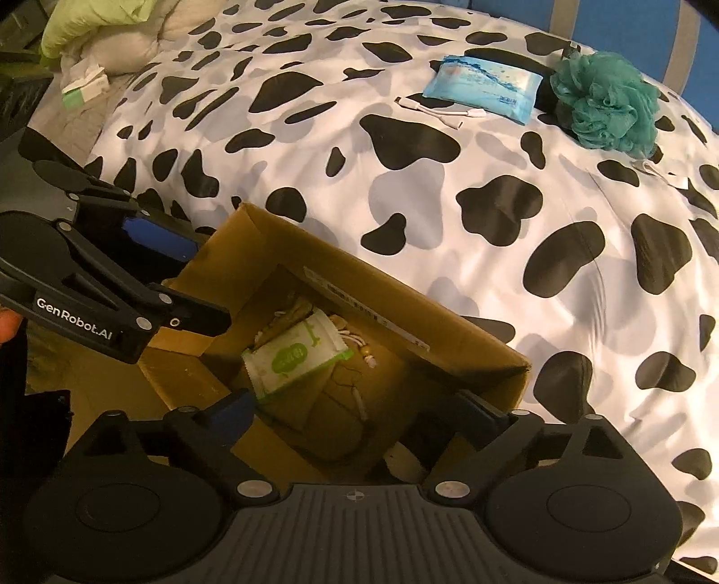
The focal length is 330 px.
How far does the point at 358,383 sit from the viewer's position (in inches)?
13.81

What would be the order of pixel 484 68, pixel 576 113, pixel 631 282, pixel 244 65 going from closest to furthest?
pixel 631 282
pixel 576 113
pixel 484 68
pixel 244 65

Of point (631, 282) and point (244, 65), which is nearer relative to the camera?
point (631, 282)

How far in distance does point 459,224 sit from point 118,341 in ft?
0.79

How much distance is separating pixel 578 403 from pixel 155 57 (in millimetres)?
961

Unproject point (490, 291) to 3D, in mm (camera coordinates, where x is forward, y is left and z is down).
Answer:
(241, -103, -16)

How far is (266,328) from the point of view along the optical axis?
37.3 cm

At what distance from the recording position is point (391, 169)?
0.28 metres

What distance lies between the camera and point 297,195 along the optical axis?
0.977ft

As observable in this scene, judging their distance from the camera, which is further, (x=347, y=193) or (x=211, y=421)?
(x=347, y=193)

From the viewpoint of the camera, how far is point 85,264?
110 mm

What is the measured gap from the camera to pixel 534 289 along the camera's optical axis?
0.753ft

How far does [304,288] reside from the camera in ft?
1.19

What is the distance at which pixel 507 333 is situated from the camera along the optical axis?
23.9 centimetres

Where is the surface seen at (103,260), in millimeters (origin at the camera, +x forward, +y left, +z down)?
(115, 109, -23)

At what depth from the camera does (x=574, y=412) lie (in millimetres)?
221

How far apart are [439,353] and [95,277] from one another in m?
0.23

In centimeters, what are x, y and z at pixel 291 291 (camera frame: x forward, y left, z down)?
(37.3, 7.0, -2.4)

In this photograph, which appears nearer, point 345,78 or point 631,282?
point 631,282

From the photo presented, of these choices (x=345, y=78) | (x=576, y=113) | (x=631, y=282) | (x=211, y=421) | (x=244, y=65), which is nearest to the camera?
(x=211, y=421)

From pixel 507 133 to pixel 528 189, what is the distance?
8.9cm

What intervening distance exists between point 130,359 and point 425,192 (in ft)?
0.81

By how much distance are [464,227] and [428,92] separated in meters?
0.20
